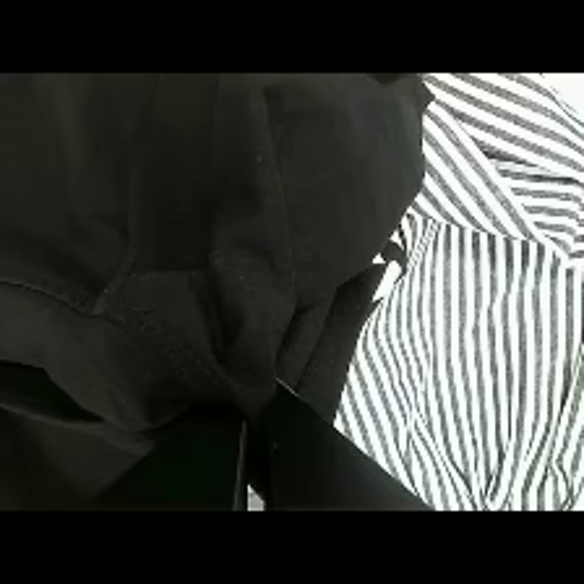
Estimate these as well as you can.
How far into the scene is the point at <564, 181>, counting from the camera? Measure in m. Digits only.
0.326
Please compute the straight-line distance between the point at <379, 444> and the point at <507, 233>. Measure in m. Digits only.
0.151
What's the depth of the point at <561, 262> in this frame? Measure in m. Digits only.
0.339
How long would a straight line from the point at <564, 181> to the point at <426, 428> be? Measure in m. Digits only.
0.164
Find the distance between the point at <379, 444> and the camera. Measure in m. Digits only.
0.386
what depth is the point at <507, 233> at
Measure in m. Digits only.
0.339
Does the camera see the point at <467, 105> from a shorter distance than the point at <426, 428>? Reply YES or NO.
YES
